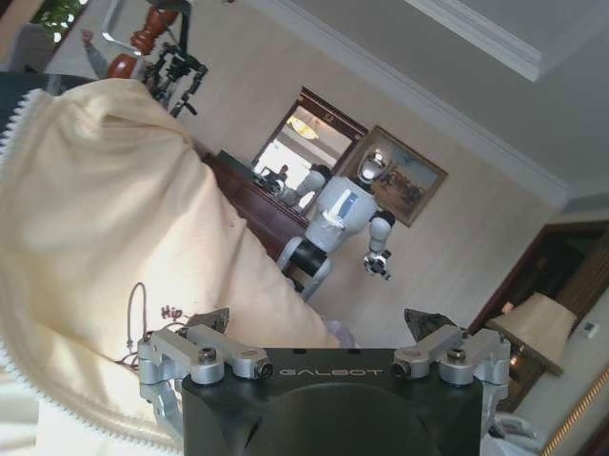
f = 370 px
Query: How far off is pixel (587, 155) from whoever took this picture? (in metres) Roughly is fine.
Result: That's 2.76 metres.
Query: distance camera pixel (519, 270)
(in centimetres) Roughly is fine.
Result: Somewhere near 320 centimetres.
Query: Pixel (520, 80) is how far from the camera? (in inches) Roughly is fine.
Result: 98 inches, roughly.
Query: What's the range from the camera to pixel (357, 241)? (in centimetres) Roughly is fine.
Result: About 348 centimetres from the camera.
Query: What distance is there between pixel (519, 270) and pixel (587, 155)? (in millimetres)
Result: 1040 millimetres or so.
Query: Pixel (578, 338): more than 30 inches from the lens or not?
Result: yep
